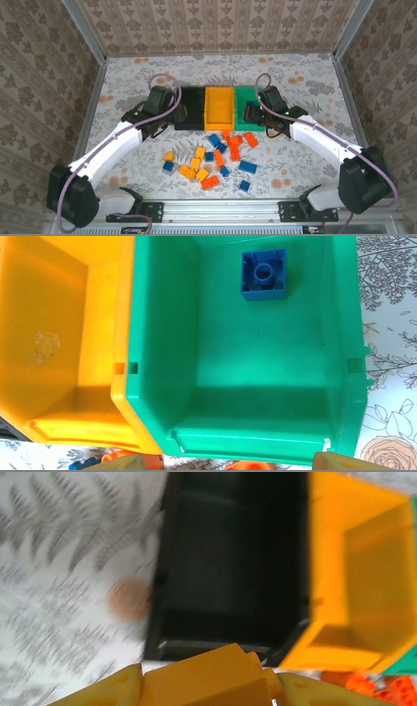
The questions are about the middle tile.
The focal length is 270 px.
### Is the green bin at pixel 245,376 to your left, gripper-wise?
No

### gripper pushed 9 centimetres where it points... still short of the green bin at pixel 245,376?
Yes

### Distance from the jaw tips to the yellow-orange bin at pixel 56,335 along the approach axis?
Roughly 15.3 centimetres

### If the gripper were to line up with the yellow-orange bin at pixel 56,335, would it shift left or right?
Left

